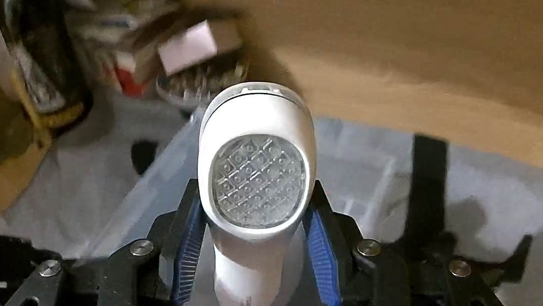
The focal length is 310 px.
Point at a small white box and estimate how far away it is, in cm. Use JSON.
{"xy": [205, 40], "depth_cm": 31.1}
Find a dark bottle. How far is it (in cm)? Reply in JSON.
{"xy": [29, 15], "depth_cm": 23.8}
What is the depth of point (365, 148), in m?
0.303
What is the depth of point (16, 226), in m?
0.242
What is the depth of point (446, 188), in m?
0.250
